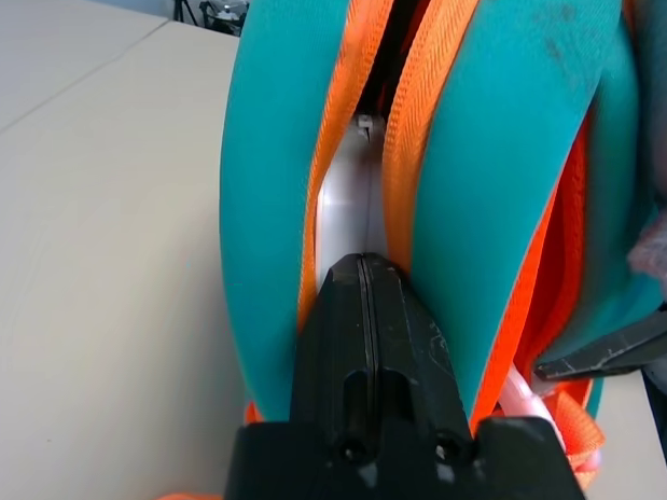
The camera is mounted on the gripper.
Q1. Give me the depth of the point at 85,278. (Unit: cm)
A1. 29.2

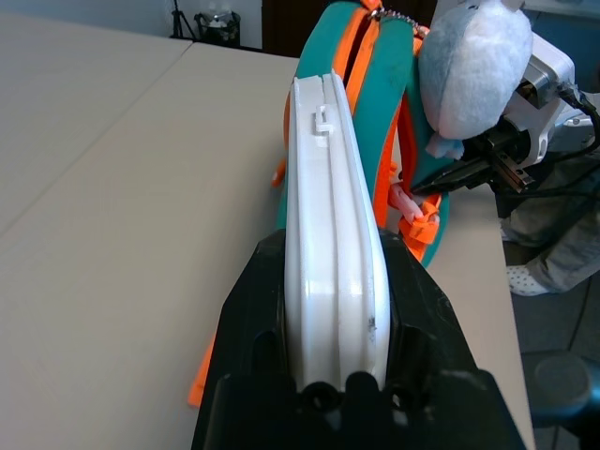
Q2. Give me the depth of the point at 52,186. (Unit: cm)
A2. 46.1

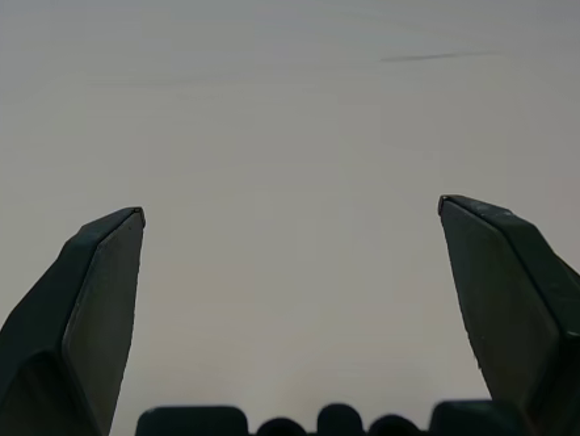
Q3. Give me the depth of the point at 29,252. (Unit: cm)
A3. 26.7

